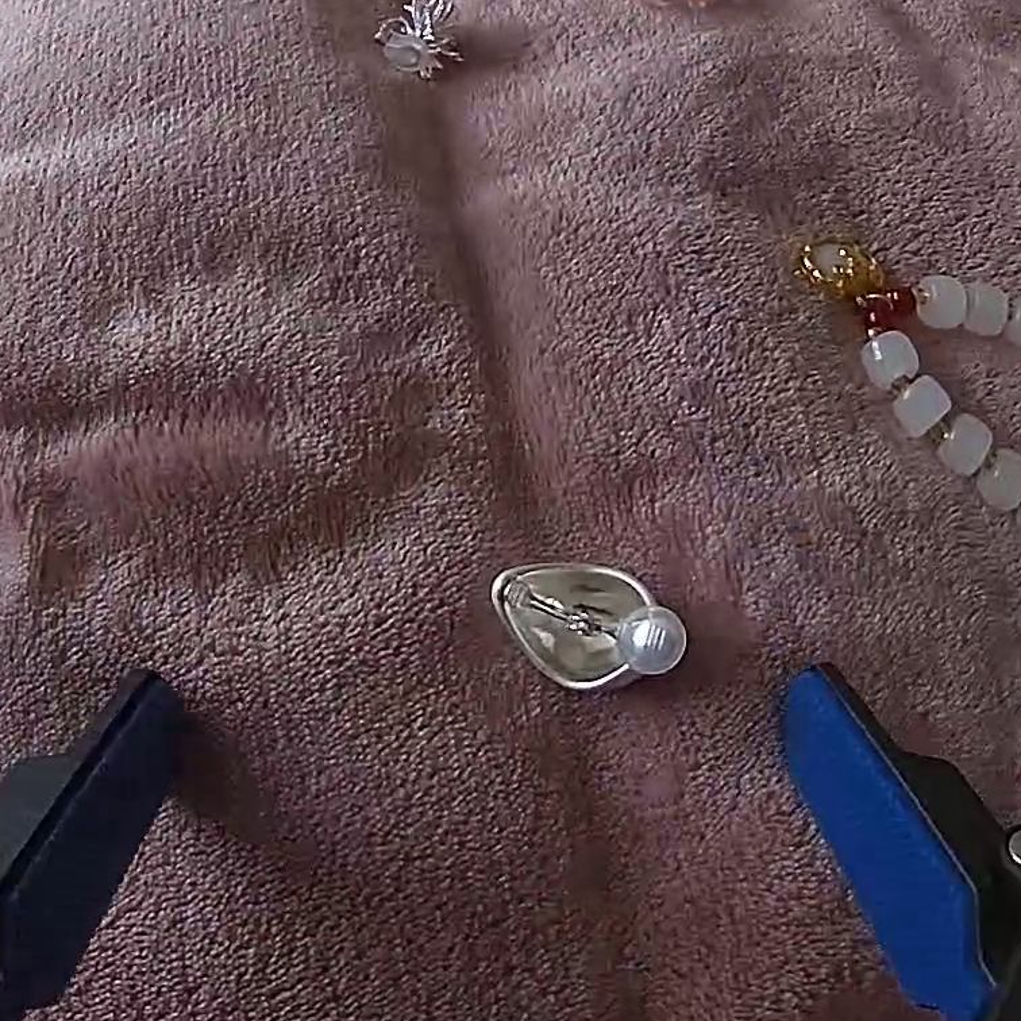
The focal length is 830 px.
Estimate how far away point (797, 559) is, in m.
0.122
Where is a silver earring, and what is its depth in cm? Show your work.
Pixel: (588, 630)
Edges: (505, 627), (685, 627)
Span in pixels = 685 - 505 = 180 px
Physical span: about 2.6 cm
Distance from the camera = focal length * physical span / span in pixels = 830 * 2.6 / 180 = 12.0 cm
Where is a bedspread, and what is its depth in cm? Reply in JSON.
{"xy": [3, 300], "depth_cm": 14.6}
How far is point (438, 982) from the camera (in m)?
0.097
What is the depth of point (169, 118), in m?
0.164
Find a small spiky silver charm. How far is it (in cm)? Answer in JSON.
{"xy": [415, 43], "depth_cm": 17.0}
